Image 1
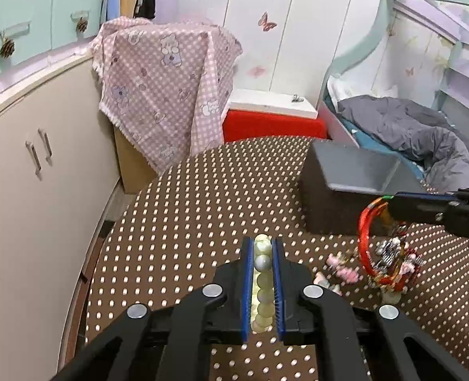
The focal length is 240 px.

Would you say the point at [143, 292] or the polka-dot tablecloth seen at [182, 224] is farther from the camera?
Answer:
polka-dot tablecloth seen at [182, 224]
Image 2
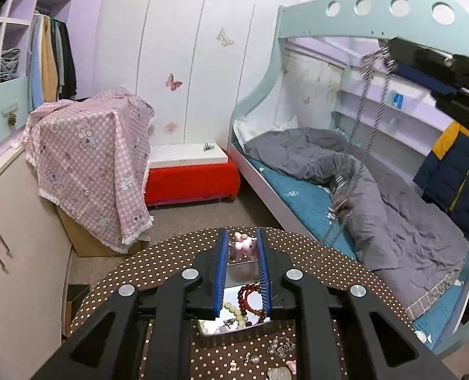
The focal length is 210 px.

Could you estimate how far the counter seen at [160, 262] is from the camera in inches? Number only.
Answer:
12.8
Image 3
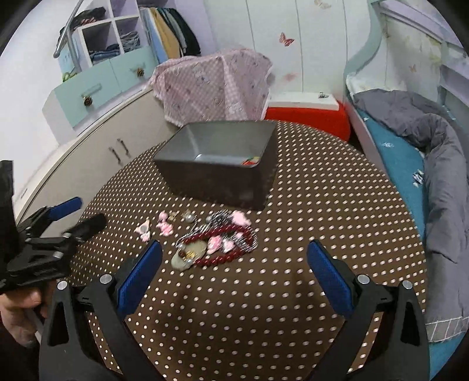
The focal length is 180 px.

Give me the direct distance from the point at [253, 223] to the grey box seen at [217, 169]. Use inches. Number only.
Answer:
2.8
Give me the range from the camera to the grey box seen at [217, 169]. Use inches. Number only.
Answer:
7.2
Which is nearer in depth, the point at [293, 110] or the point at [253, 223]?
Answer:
point at [253, 223]
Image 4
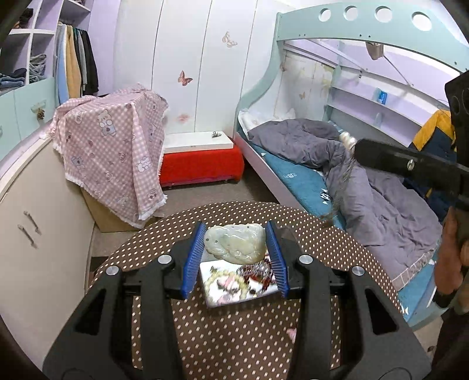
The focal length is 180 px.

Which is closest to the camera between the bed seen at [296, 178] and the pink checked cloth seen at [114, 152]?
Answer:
pink checked cloth
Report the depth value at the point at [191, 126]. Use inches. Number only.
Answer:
60.5
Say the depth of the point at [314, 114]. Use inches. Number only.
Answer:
73.8
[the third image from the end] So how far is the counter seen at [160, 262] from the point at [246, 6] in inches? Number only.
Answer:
68.3
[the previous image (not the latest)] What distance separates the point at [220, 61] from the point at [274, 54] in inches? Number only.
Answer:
30.0
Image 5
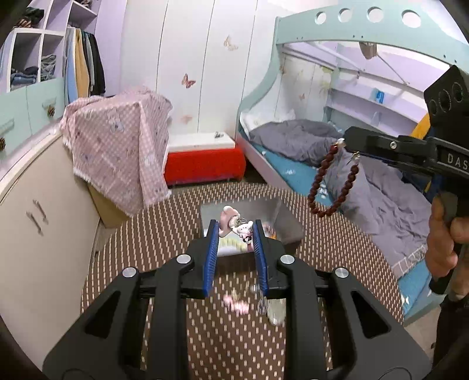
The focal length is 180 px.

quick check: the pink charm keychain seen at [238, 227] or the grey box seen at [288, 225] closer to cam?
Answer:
pink charm keychain
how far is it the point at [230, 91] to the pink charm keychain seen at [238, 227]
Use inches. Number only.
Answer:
64.4
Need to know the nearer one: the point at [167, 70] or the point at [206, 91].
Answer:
point at [167, 70]
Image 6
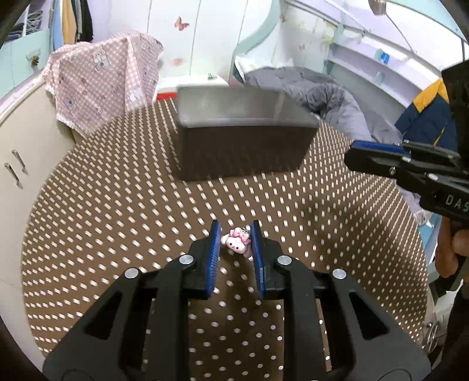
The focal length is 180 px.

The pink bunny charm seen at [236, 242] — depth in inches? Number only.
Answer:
4.8
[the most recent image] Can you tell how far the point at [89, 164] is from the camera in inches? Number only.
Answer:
6.6
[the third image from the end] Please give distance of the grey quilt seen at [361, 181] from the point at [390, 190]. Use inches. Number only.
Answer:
13.8
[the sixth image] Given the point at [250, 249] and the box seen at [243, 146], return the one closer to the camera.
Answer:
point at [250, 249]
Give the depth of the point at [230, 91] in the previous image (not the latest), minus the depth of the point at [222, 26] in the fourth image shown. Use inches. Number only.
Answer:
17.2
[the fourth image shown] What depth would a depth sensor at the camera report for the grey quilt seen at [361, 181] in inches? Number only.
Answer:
29.8
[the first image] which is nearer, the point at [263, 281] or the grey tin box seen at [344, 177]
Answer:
point at [263, 281]
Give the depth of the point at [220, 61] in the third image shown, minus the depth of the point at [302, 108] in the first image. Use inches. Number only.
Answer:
-26.8
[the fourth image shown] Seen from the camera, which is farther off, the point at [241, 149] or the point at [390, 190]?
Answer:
point at [241, 149]
